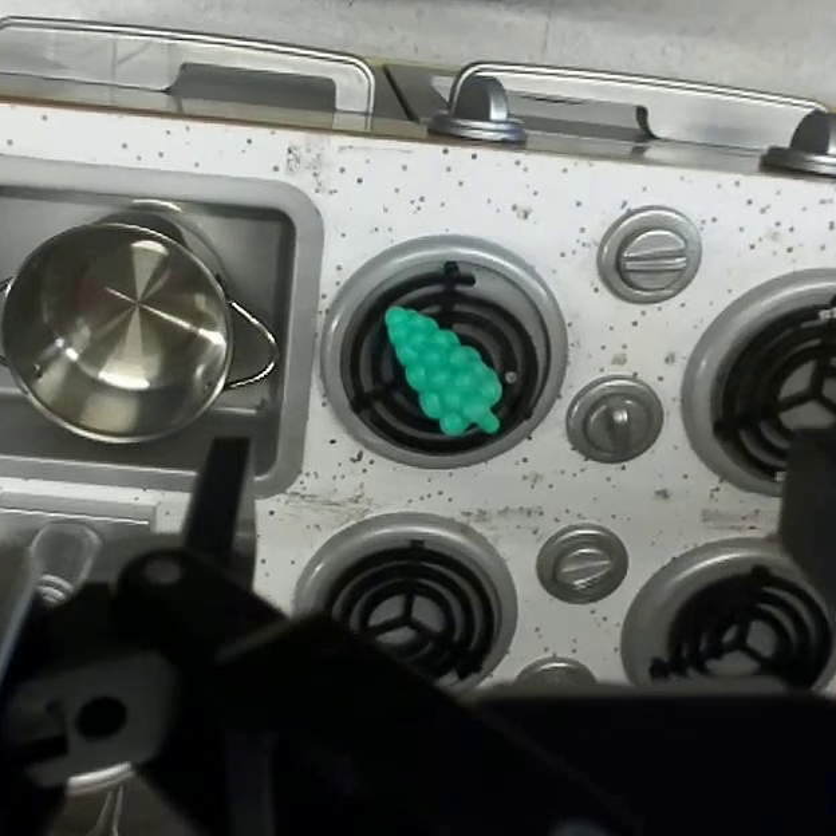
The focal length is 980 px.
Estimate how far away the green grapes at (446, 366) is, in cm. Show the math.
Physical size ≈ 4.1 cm
Edges: (410, 388), (477, 349)
Size in the image = √((477 − 410)² + (388 − 349)²) = 78 px
Distance from the camera = focal length × physical size ÷ size in the image = 980 × 4.1 ÷ 78 = 51.5 cm
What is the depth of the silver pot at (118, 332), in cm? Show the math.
Physical size ≈ 12.9 cm
Edges: (46, 241), (186, 424)
Size in the image = √((186 − 46)² + (424 − 241)²) = 230 px
Distance from the camera = focal length × physical size ÷ size in the image = 980 × 12.9 ÷ 230 = 55.0 cm
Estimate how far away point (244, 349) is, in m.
0.57
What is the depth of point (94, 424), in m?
0.57
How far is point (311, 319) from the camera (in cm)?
53.7
